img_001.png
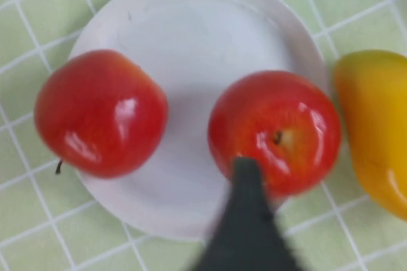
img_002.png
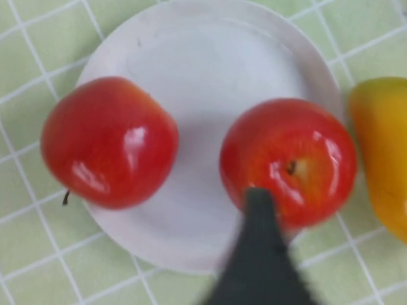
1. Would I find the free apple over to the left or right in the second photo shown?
left
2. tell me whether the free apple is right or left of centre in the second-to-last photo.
left
